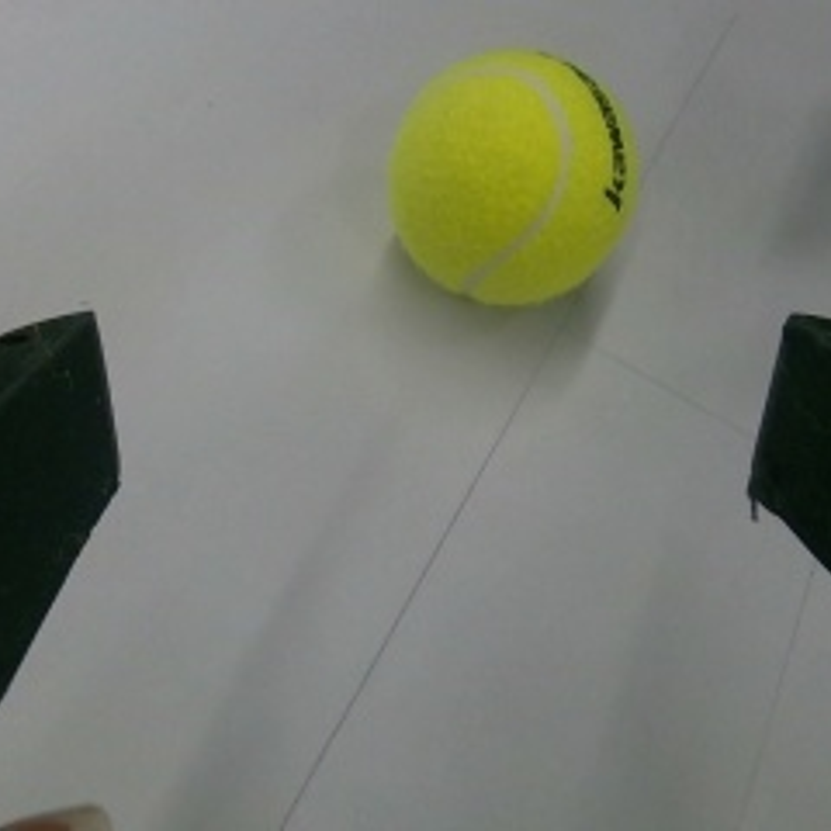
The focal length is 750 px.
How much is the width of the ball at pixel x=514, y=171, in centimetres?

6.3

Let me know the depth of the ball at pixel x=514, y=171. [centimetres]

17.7

